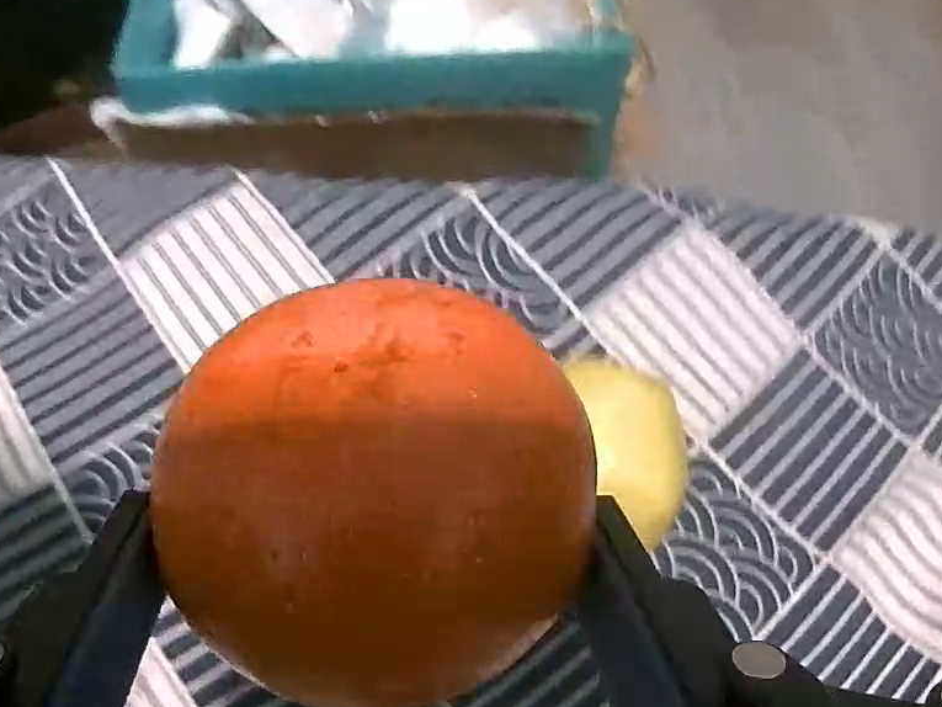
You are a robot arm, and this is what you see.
Depth reading at the large round orange at (373, 473)? Give it in cm. Number only. Answer: 8.8
How much is the width of the large round orange at (373, 473)? Give it in cm. Number only. Answer: 6.0
Say the depth of the teal box at (579, 78). Give it in cm. Number only. Answer: 46.7
